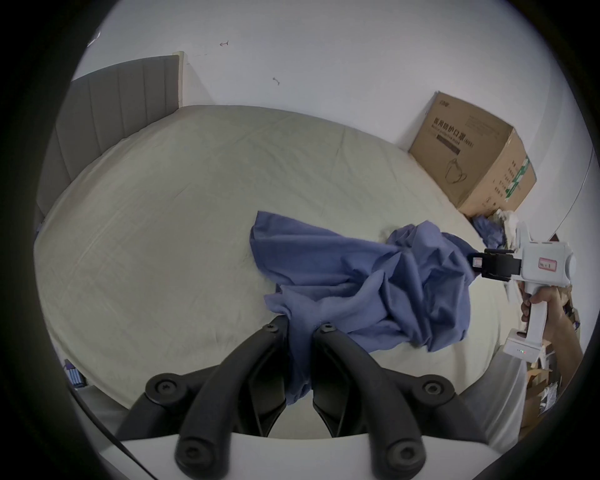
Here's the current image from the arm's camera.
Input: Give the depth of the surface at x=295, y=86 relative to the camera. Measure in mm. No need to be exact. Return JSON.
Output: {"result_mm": 726}
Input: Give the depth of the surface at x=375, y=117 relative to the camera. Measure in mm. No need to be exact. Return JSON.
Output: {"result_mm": 841}
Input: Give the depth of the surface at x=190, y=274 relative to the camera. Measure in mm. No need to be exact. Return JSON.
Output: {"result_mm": 189}
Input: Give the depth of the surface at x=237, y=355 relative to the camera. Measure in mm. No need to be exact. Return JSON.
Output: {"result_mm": 63}
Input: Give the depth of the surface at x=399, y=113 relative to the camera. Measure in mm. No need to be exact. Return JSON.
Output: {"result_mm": 790}
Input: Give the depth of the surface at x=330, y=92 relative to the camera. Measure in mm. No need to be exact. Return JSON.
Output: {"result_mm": 747}
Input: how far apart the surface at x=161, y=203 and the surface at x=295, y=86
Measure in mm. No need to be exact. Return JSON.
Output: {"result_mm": 940}
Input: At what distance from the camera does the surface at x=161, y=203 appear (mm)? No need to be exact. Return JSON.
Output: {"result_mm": 244}
